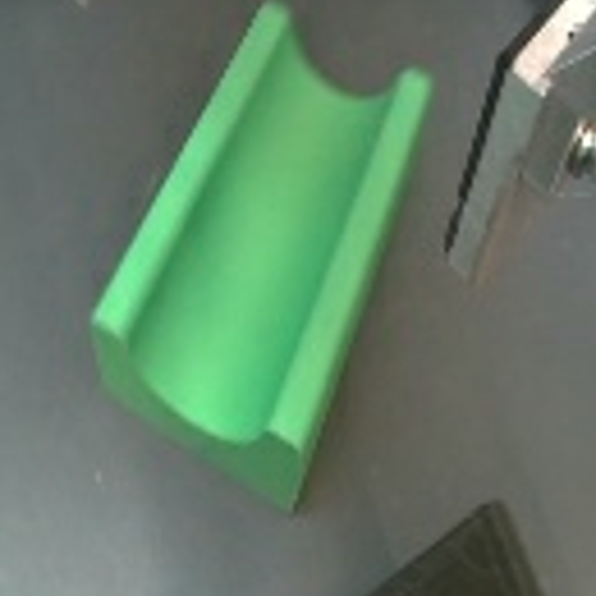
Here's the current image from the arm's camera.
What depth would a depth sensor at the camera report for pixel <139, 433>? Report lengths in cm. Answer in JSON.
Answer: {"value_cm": 20.5}
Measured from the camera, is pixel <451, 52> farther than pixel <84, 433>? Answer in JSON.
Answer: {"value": true}
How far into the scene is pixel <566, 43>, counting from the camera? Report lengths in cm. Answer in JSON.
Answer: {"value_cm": 10.7}
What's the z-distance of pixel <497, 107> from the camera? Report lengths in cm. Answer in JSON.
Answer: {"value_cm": 11.6}
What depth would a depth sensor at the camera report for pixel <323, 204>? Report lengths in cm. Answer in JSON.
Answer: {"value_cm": 21.9}
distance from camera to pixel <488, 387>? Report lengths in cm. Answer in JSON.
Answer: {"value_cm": 22.2}
